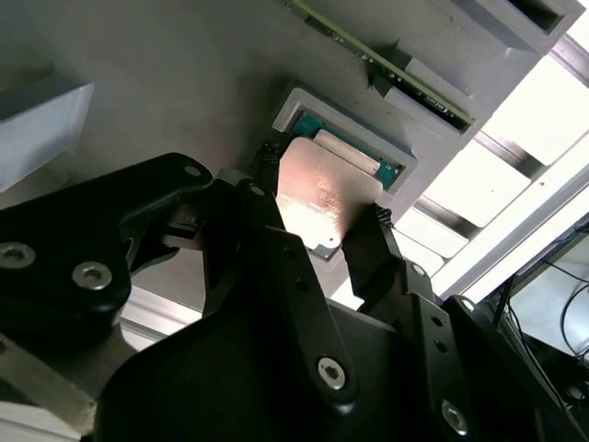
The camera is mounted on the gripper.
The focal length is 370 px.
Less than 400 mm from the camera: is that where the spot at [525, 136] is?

yep

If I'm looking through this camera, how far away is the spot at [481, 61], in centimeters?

13.3 cm from the camera.

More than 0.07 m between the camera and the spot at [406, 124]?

yep

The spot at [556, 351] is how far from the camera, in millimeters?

Depth: 1411 mm.

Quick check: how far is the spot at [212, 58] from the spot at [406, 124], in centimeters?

I get 7.9 cm.

